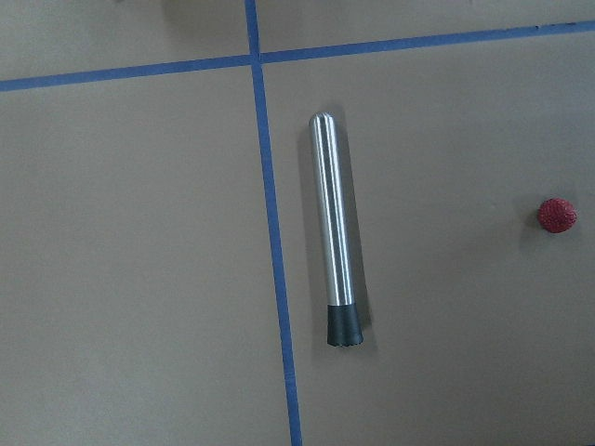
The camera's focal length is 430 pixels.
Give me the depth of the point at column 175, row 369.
Approximately 400 millimetres
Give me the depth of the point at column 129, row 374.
Approximately 400 millimetres
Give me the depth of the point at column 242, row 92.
Approximately 402 millimetres
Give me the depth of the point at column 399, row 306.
Approximately 402 millimetres
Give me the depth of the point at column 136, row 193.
Approximately 401 millimetres
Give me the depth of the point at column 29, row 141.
Approximately 400 millimetres
